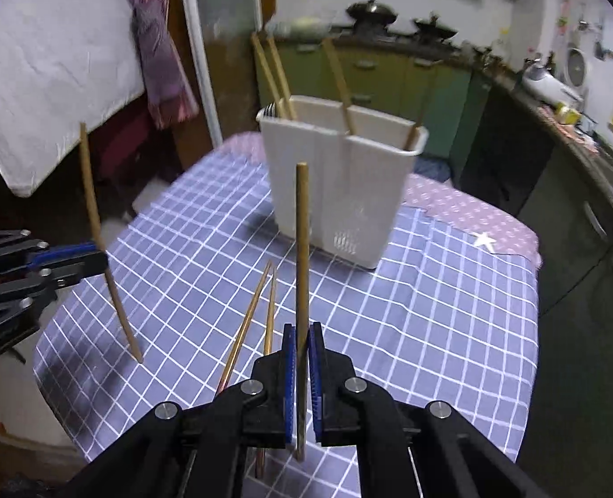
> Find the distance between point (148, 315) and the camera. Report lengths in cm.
27.1 centimeters.
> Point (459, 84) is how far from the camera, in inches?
47.0 inches.
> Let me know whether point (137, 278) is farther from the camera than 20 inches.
Nope.
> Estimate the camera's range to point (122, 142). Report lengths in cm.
104.4 centimeters.
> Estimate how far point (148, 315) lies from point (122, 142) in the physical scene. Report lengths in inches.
47.7 inches.
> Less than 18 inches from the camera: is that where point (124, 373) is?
Yep.
